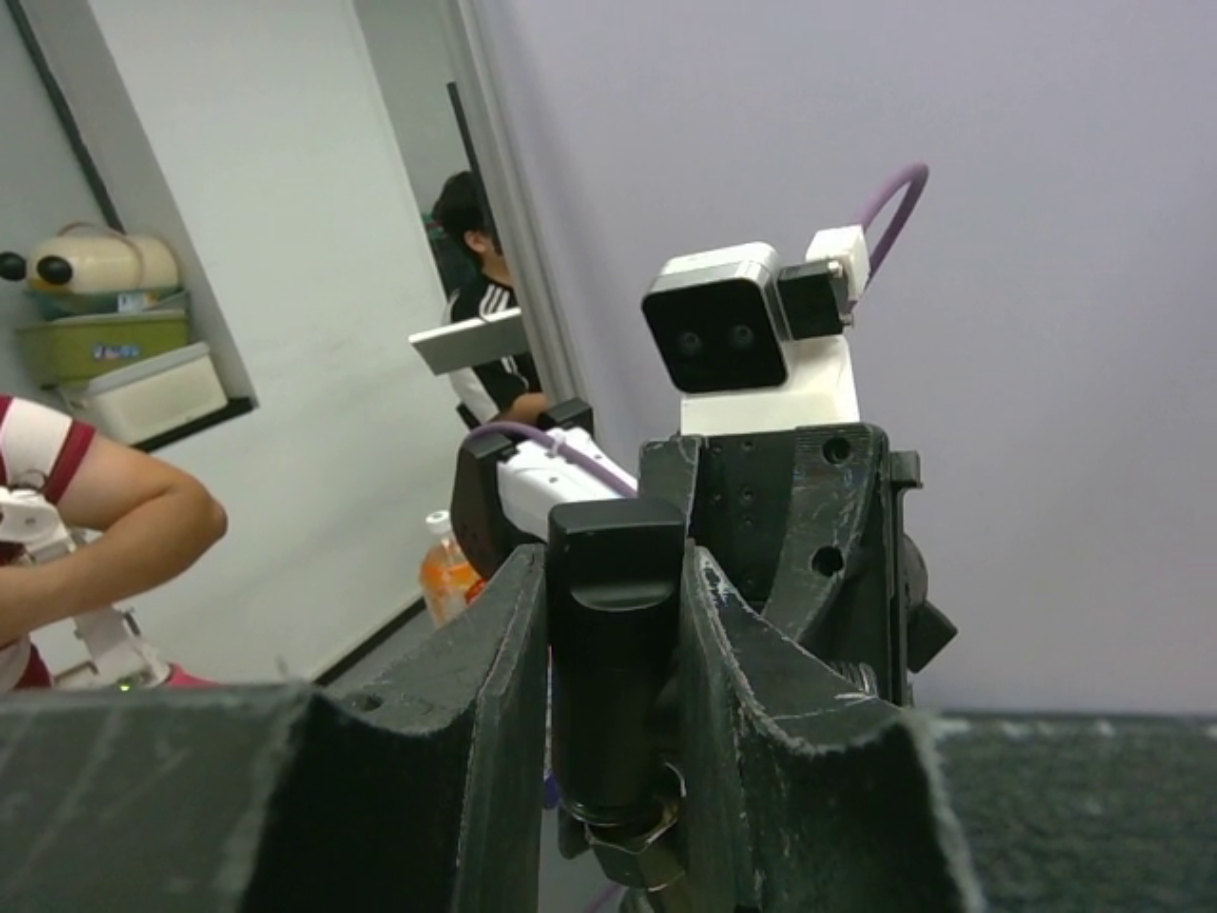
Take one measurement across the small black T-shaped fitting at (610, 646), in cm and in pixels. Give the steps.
Actual span ≈ 6.7 cm
Edges: (602, 829), (618, 498)
Span in the image = sqrt((618 - 602)^2 + (829 - 498)^2) = 331 px
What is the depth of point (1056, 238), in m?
0.518
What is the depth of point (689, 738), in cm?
10.7
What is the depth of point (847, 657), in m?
0.200
